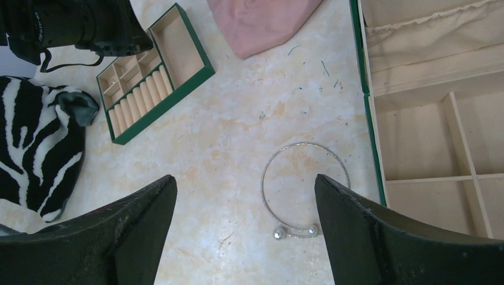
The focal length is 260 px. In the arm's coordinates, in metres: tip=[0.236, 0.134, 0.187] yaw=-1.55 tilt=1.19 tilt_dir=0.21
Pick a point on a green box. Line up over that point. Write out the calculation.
Green box: at (128, 71)
Going straight down, the gripper lands at: (311, 198)
Gap right in the picture ≈ -0.306 m
Gap up in the picture ≈ 0.229 m
Picture right, in the arm's axes = (cos(yaw), sin(yaw)) = (cos(-1.55), sin(-1.55)) = (0.021, -1.000)
Picture up, in the arm's axes = (-sin(yaw), cos(yaw)) = (1.000, 0.021)
Move = gap right × picture right + gap up × picture up = -0.306 × (0.021, -1.000) + 0.229 × (1.000, 0.021) = (0.223, 0.311) m
Target = tip + move = (0.236, 0.134) + (0.223, 0.311) = (0.459, 0.445) m
Distance to move = √(0.223² + 0.311²) = 0.383 m
Already lined up (within 0.02 m)? 0.383 ≥ 0.02, so no
